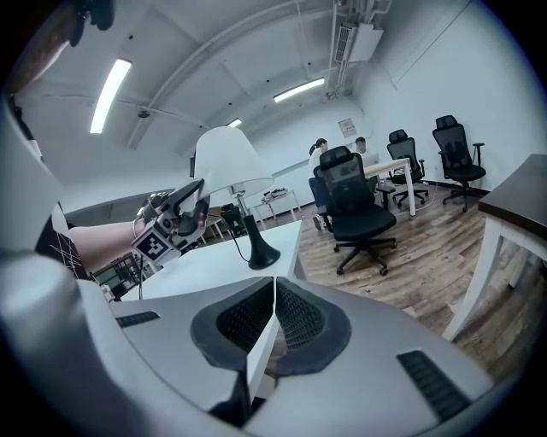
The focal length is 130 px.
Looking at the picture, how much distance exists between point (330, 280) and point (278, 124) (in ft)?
14.742

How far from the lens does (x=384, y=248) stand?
108.9 cm

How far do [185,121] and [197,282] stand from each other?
12.873 feet

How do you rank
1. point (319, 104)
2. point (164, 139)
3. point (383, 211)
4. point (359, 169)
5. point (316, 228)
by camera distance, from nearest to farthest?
point (383, 211)
point (359, 169)
point (316, 228)
point (164, 139)
point (319, 104)

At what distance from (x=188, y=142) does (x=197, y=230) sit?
4628 mm

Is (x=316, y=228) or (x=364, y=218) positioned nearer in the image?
(x=364, y=218)

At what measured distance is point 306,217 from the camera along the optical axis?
3256 mm

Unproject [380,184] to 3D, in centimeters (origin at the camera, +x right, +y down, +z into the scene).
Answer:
(196.2, -54.9, 198.7)

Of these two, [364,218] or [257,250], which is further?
[364,218]

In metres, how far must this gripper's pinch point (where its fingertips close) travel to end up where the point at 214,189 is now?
0.201

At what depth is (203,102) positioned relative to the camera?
87.45 inches

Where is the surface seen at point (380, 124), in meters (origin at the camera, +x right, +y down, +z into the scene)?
(2.782, -2.384, 2.422)

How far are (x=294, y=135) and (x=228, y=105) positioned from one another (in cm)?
214.7

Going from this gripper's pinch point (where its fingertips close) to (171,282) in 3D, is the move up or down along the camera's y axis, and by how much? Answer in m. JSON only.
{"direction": "down", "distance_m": 0.241}

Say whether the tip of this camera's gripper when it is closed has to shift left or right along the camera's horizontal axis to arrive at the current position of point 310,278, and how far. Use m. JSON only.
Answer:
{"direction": "right", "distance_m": 0.370}

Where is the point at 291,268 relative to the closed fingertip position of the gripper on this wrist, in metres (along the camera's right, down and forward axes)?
(0.047, 0.080, 0.194)

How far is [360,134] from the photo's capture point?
3.228 meters

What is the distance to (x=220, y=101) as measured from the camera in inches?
95.59

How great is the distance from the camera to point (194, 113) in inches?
93.52

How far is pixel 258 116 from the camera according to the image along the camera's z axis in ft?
11.303

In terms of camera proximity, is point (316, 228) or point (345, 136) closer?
point (316, 228)

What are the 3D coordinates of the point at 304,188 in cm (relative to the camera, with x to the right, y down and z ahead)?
(99.5, -88.7, 428.4)

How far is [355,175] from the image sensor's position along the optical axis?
3.826 ft

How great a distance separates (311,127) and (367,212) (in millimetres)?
3687

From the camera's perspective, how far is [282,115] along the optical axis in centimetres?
363.0

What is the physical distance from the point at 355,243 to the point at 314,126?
3849 mm

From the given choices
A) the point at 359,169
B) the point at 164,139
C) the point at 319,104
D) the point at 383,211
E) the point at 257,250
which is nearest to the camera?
the point at 257,250
